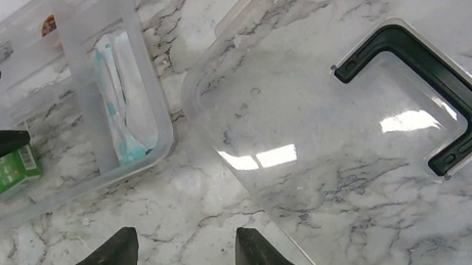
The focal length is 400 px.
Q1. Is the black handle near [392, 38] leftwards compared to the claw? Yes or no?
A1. no

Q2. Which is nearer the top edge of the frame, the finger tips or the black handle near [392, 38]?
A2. the black handle near [392, 38]

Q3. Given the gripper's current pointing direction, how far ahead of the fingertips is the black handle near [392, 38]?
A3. about 111 mm

